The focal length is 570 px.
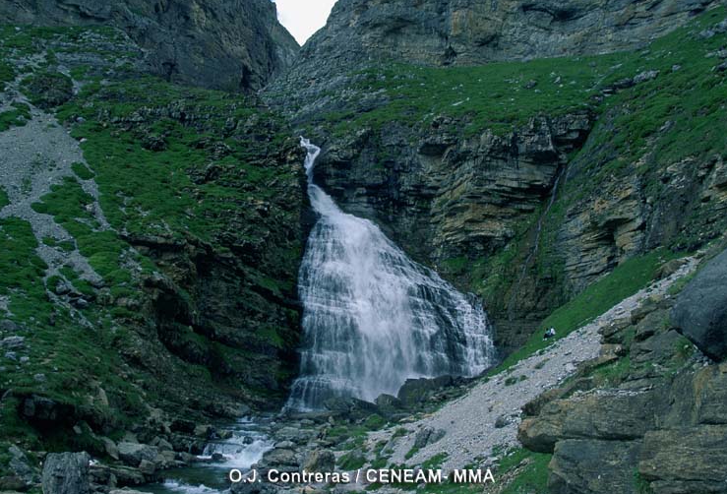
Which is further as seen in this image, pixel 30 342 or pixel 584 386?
pixel 30 342

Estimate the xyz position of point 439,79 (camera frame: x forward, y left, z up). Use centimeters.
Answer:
(7728, -1022, 2265)

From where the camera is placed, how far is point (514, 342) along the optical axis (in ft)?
140

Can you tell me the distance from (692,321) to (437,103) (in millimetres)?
60819

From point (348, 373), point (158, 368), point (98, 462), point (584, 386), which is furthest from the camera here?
point (348, 373)

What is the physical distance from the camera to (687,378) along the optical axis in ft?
32.3

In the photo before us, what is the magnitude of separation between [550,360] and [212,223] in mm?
28283

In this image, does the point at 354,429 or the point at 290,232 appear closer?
the point at 354,429

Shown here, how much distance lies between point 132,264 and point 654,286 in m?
29.2

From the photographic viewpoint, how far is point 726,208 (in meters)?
27.3

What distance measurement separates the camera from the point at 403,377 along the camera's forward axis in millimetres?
40258

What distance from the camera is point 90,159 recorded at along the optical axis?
50.6 metres

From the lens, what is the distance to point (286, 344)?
4033 centimetres

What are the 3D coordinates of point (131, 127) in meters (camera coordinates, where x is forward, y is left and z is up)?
(59.62, 24.23, 12.47)

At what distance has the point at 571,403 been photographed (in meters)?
12.3

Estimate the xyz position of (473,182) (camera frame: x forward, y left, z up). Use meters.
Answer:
(52.25, -10.05, 5.88)

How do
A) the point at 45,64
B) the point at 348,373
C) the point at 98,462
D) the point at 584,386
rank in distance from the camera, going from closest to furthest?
the point at 584,386
the point at 98,462
the point at 348,373
the point at 45,64

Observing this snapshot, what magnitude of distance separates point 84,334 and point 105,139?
33012mm

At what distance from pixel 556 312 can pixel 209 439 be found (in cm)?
2175

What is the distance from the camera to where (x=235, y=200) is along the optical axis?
48065mm

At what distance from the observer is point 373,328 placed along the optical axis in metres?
42.8

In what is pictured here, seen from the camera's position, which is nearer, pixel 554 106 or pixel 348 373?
pixel 348 373

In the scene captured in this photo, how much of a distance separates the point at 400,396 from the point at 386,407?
7.60ft
